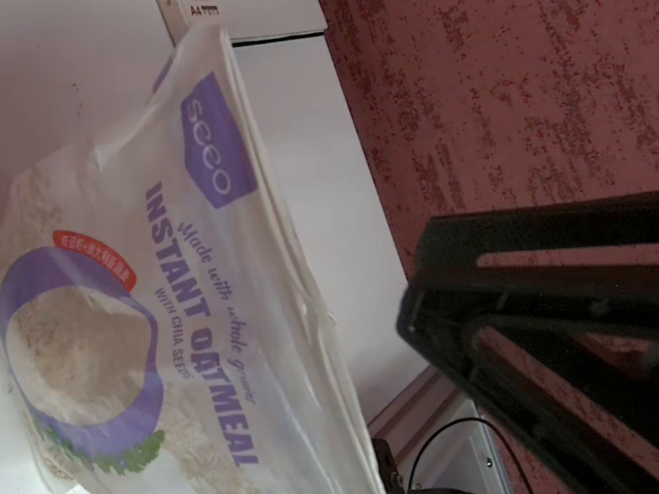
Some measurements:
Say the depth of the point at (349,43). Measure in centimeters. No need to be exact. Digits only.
65
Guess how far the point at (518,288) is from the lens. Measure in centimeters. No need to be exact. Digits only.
11
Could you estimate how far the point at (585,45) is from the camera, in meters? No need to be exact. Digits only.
0.54
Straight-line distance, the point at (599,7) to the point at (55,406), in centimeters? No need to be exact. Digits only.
55
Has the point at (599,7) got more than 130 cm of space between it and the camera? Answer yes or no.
No
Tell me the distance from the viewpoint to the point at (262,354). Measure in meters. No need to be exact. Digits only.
0.14
